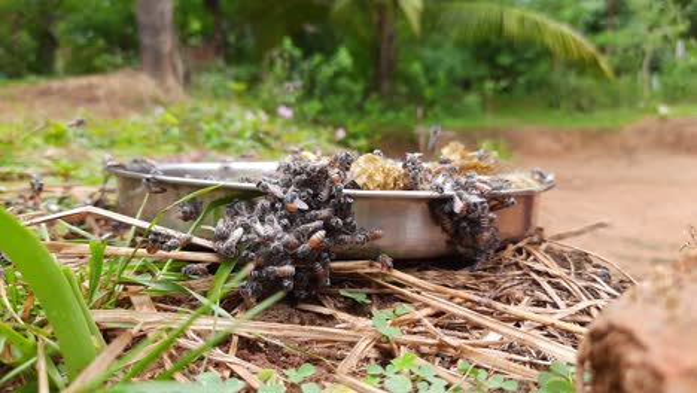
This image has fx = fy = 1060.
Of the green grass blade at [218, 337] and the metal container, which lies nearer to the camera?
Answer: the green grass blade
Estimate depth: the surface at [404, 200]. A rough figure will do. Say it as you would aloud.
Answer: forty-seven centimetres
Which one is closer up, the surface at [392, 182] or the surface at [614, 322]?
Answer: the surface at [614, 322]
